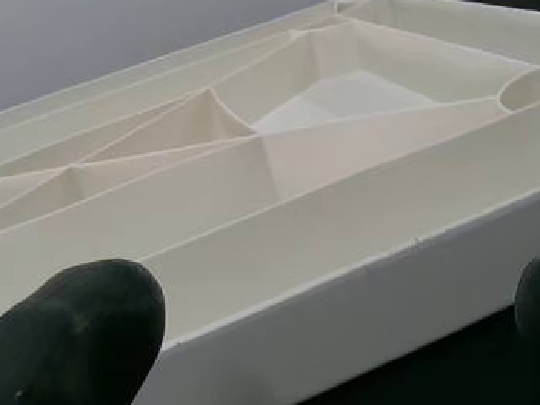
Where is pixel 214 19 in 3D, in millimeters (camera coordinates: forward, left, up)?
(604, 53, 174)

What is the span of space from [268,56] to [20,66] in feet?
0.996

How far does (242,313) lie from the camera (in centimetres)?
14.7

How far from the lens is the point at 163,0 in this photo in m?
0.586

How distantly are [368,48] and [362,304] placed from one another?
25.3 centimetres

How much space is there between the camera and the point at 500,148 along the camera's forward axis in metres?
0.186

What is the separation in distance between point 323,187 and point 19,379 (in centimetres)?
12.0

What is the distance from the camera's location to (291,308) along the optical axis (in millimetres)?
148

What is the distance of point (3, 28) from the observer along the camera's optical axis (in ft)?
1.823

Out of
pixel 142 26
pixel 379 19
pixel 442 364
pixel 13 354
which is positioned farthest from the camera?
pixel 142 26

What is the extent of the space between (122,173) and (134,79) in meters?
0.157

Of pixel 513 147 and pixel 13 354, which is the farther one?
pixel 513 147

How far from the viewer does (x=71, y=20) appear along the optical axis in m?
0.570

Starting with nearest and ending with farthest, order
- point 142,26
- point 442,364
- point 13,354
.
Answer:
point 13,354, point 442,364, point 142,26

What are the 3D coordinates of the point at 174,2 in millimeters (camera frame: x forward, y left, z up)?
(590, 89, 186)

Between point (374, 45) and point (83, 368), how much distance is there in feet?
1.076

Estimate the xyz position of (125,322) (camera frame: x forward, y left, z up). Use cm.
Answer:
(8.5, 2.0, -1.7)

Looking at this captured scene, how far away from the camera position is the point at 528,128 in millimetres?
188

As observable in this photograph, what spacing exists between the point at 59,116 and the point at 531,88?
27.9cm

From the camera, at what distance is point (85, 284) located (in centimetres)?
8.6

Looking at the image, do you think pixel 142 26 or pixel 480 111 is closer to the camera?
pixel 480 111

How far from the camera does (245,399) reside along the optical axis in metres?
0.157
